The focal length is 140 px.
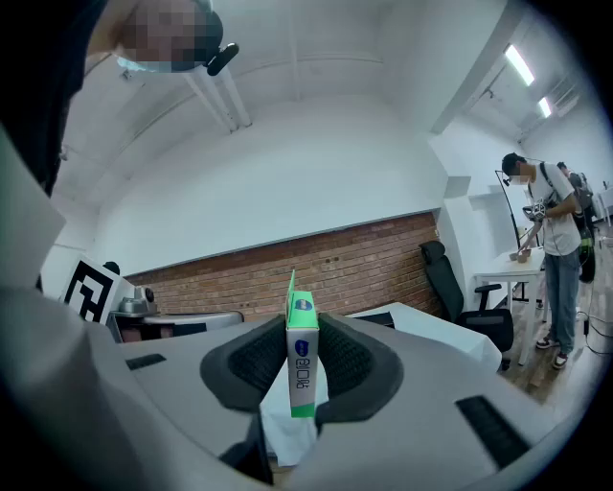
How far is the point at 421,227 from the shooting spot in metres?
1.113

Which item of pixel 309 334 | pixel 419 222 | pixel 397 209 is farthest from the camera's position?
pixel 419 222

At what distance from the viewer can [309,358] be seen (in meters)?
0.094

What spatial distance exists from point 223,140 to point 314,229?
1399mm

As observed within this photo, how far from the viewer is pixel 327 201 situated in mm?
1058

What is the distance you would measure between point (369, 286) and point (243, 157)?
1576 mm

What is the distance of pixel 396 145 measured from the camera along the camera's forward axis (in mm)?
1107

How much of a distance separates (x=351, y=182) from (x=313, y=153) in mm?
417

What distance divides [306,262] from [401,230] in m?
0.873

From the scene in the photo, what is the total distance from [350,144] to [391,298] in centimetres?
138.6

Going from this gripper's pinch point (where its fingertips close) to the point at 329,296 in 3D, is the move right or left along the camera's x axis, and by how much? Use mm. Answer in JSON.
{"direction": "right", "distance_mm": 186}

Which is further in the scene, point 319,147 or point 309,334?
point 319,147

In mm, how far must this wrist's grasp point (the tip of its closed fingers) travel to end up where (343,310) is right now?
1094

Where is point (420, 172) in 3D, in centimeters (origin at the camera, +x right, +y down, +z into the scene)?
(105.3, -66.3, 105.0)

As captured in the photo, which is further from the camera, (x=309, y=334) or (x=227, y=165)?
(x=227, y=165)

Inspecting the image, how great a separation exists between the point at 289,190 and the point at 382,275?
3.307 feet

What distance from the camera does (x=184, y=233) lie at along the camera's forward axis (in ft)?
3.609

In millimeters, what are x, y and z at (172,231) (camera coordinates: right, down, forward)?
(-1298, -121, 1116)

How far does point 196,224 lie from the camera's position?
110.2 centimetres

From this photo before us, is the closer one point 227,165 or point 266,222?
point 266,222

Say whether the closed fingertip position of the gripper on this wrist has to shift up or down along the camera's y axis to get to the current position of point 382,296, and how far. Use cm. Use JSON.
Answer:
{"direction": "down", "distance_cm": 37.2}

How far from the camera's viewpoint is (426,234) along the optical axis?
3.613 feet

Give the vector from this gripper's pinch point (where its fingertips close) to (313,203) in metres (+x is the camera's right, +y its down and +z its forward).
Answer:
(0.065, -0.355, 0.955)

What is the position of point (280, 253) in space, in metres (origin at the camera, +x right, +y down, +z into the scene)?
(-0.208, 0.078, 1.153)

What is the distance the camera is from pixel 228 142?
1224 millimetres

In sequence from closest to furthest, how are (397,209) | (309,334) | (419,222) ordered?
(309,334) → (397,209) → (419,222)

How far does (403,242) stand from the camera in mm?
1107
